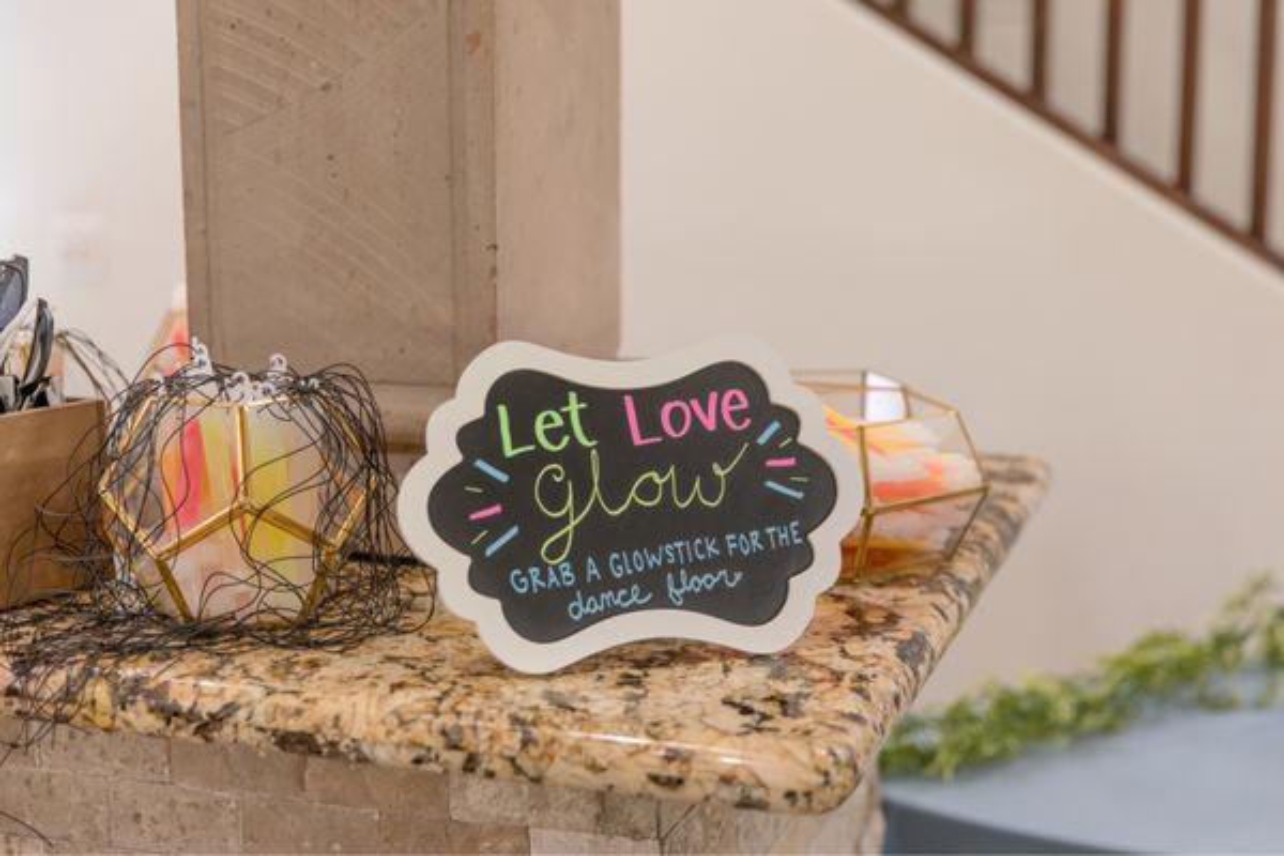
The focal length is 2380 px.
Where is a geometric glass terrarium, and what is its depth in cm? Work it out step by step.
Position in the image: (230, 508)
Endpoints: (99, 486), (352, 529)
Span in pixels = √((352 − 99)² + (529 − 486)²) = 257 px
Real span ≈ 16.3 cm
Depth = focal length × real span ÷ span in pixels = 2380 × 16.3 ÷ 257 = 150.9 cm
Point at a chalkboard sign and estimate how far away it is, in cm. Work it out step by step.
Position in the image: (630, 499)
Endpoints: (399, 503), (857, 495)
Span in pixels = √((857 − 399)² + (503 − 495)²) = 458 px
Real span ≈ 28.4 cm
Depth = focal length × real span ÷ span in pixels = 2380 × 28.4 ÷ 458 = 147.6 cm
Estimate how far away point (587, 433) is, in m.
1.473
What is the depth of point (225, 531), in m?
1.503
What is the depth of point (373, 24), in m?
1.671
